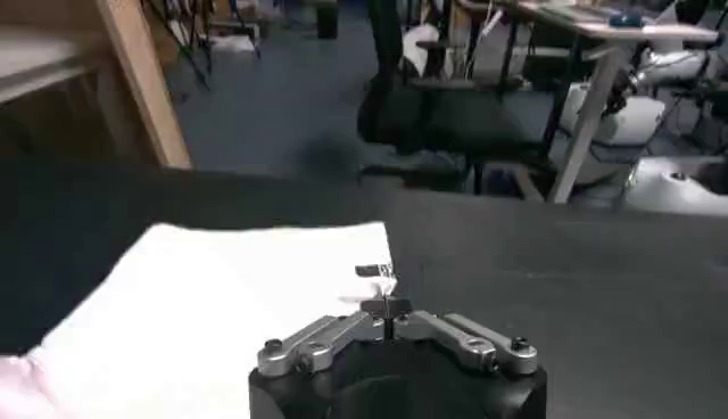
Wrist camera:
What depth would a depth sensor at the camera report for the T-shirt at (229,307), in centimeters?
=> 23.4 cm
So how far is the surface at (204,27) from the surface at (231,38), in centimeters?
=> 39.0 cm
What's the camera depth reading for the surface at (615,321), in centimeters?
=> 23.3 cm
Tell me the distance from the viewpoint to the surface at (548,87). Use centimeters.
=> 334.4 cm
What depth would a depth sensor at the camera report for the surface at (40,196), in centimeters?
=> 32.4 cm
Let me know the depth of the surface at (423,130). Use centimeters.
=> 129.2 cm
Could you estimate how far the surface at (204,27) is from the camera, in centimeters?
=> 387.5 cm
Camera-to-surface at (112,47) range, in centimeters?
=> 90.2 cm
